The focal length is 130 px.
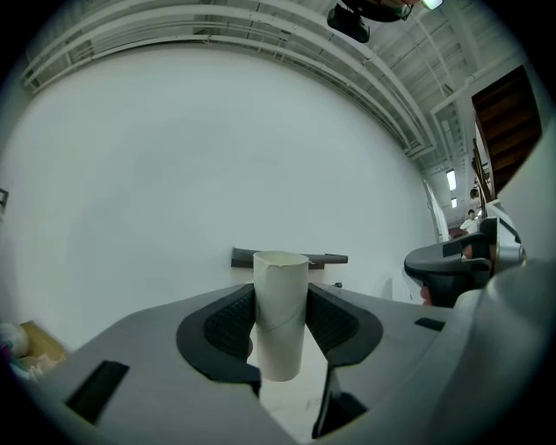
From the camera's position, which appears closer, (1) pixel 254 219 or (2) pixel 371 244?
(1) pixel 254 219

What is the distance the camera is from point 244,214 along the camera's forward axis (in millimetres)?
367

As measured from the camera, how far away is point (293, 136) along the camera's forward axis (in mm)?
523

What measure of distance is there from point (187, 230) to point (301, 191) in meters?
0.378

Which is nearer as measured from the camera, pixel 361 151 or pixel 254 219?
pixel 254 219

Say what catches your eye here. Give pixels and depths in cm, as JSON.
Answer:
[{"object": "tube", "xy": [281, 314], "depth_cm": 8.3}]

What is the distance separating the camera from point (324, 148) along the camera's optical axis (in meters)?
0.582

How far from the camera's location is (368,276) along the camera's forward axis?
504mm

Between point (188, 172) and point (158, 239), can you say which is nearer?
point (158, 239)

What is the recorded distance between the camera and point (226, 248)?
12.90 inches

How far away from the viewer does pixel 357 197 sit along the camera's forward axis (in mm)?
592

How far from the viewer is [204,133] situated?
1.225ft

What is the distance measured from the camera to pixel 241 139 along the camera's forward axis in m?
0.422

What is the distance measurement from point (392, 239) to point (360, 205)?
0.357 meters

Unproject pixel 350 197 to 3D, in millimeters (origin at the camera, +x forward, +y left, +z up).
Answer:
(565, -334, 114)

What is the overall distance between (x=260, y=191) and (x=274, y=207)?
0.066 meters

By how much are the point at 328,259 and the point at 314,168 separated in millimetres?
376

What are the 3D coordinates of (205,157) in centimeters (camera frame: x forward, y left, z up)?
(36.0, 22.8, 20.3)
